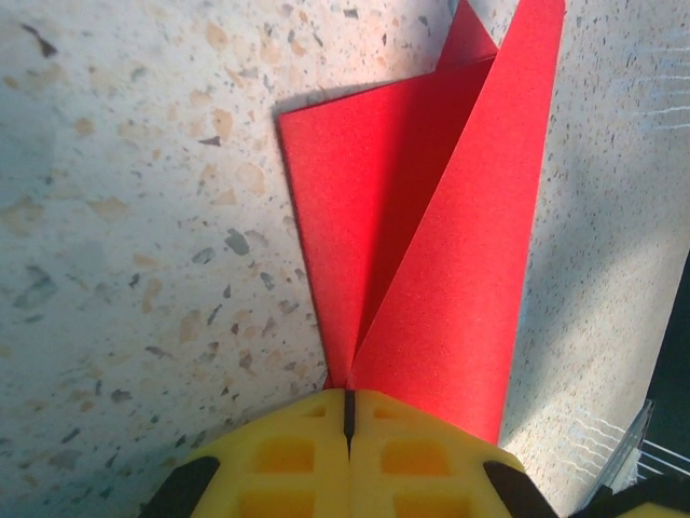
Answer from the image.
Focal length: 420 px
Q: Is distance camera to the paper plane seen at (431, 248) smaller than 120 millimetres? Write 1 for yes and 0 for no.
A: 1
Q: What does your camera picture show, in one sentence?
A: It shows yellow gripper fingers at a folded red sheet, which looks like paper, over a pale speckled surface.
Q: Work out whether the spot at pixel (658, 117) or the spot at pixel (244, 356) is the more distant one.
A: the spot at pixel (658, 117)
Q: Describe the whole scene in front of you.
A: My yellow gripper fingers are at the bottom of the view, closed at the base of a red folded sheet that looks like paper. It lies over a pale speckled surface with tan and grey flecks, lit by patches of bright light and shadow. A dark area is visible beyond the surface on the right.
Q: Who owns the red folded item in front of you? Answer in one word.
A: Unknown
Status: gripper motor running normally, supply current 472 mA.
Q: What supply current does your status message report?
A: 472 mA
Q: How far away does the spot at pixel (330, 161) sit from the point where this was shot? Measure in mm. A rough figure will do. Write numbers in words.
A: seventy-five millimetres
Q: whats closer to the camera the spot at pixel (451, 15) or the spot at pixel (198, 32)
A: the spot at pixel (198, 32)
